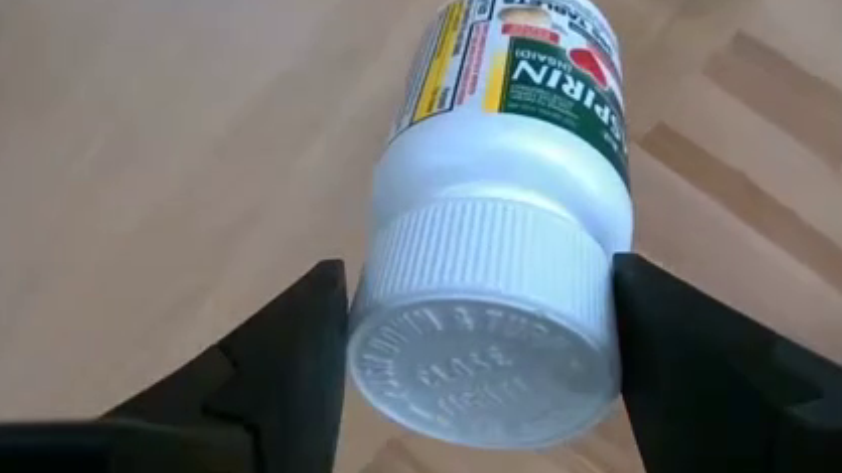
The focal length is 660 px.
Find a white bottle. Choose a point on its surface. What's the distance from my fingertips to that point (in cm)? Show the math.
Where the fingertips would meet: pixel (481, 285), depth ≈ 10.9 cm
White bottle: pixel (504, 264), depth ≈ 9.0 cm
Forward = object depth − fingertip depth = 9.0 − 10.9 = -1.9 cm
Right of the fingertips ≈ 0.1 cm
Down from the fingertips ≈ -0.6 cm
Distance = √(forward² + right² + down²) = √((-1.9)² + 0.1² + (-0.6)²) = 2.0 cm
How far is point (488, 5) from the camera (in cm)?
13.4
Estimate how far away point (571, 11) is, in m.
0.134
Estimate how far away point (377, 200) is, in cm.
11.7
